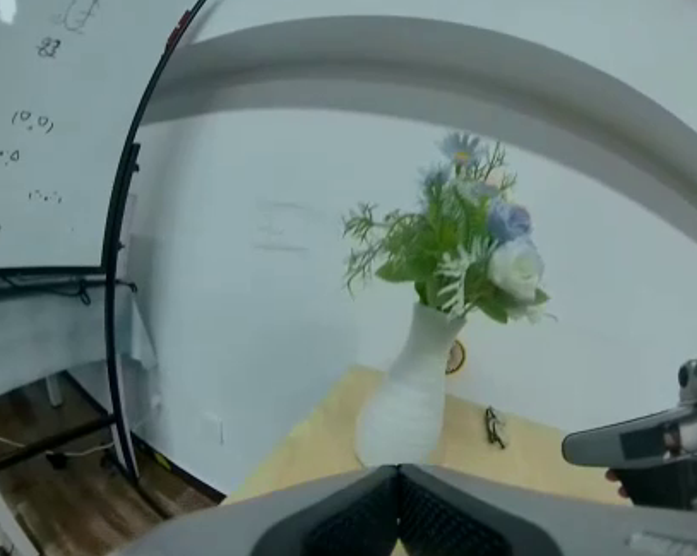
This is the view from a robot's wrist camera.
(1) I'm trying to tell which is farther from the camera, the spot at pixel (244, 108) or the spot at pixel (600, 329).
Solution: spot at pixel (244, 108)
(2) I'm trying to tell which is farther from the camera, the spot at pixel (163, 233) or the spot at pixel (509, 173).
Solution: spot at pixel (163, 233)
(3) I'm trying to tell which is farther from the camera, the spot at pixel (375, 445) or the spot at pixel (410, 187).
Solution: spot at pixel (410, 187)
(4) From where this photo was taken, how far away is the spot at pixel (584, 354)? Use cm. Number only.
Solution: 40.6
